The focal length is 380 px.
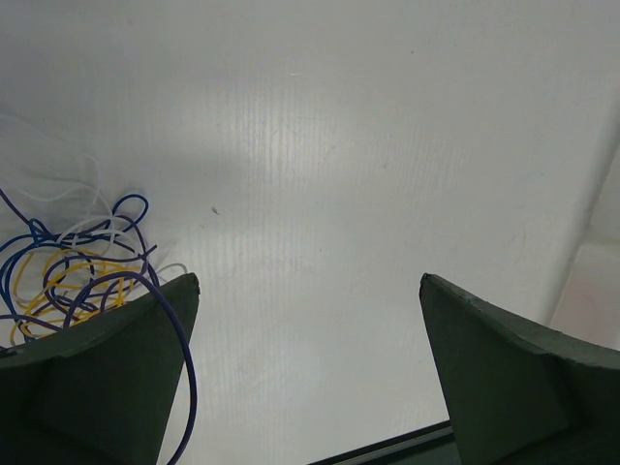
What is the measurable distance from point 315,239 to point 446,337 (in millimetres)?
178

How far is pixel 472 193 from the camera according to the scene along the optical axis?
34.1cm

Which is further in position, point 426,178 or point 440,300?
point 426,178

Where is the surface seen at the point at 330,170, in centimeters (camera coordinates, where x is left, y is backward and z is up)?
(-1.3, -27.8, 4.9)

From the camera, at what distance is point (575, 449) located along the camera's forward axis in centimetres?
6.6

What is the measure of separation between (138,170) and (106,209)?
0.030 metres

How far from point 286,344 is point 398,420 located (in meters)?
0.189

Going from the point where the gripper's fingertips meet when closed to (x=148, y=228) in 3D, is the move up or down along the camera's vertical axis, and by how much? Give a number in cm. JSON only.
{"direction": "up", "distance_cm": 2.4}

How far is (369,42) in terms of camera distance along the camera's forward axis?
25.6 cm

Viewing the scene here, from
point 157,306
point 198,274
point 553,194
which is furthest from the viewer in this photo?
point 553,194

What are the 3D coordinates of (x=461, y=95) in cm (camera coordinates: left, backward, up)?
(-11.8, -30.0, 11.4)

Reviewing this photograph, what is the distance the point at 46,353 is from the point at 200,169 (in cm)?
18.1

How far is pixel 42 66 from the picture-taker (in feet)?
0.632

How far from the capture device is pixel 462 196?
337 millimetres

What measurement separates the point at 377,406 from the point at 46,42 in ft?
1.293

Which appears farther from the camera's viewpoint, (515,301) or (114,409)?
(515,301)

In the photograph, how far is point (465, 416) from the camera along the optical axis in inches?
4.19

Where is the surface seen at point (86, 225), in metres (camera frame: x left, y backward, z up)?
(0.135, -0.225, 0.008)

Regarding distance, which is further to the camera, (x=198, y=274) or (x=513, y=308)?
(x=513, y=308)

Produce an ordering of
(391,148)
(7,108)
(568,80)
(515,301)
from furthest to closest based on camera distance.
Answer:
(515,301)
(568,80)
(391,148)
(7,108)

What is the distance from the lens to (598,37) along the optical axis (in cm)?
33.7

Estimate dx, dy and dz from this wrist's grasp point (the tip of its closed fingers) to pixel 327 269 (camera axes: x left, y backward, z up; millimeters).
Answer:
(-14, -157, -8)

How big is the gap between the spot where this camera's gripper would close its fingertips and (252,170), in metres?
0.128

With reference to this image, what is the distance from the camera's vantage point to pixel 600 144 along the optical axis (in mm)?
389

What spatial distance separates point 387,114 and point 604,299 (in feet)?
1.081

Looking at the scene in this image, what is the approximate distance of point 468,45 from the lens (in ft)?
0.941

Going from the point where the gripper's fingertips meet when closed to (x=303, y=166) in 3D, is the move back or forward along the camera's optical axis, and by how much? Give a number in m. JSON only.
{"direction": "forward", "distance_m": 0.118}
